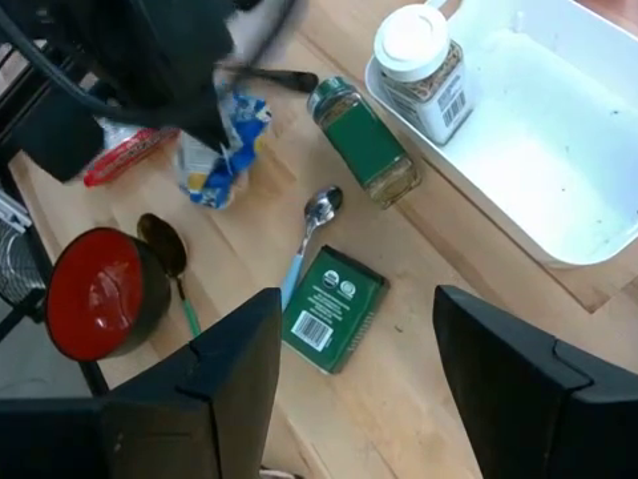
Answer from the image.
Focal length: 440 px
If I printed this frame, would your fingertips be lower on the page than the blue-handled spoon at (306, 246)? yes
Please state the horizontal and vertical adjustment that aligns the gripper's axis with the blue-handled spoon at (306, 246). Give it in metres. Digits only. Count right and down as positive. -0.028, 0.079
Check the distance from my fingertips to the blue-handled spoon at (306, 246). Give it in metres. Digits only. 0.255
